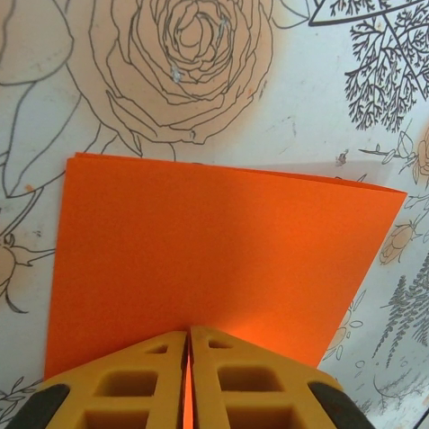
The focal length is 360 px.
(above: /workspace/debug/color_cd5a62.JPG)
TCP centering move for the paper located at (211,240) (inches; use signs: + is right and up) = (0.2, 1.3)
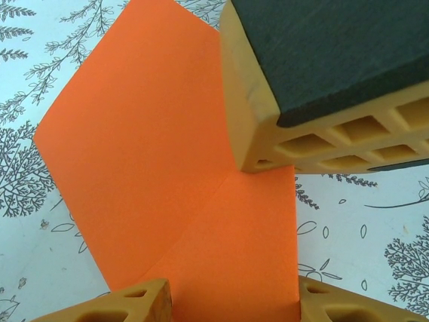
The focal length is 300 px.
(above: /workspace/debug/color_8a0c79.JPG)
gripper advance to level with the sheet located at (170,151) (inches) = 1.5
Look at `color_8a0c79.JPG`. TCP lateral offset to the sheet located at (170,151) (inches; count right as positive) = -0.8
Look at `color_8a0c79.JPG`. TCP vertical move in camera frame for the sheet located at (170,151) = up
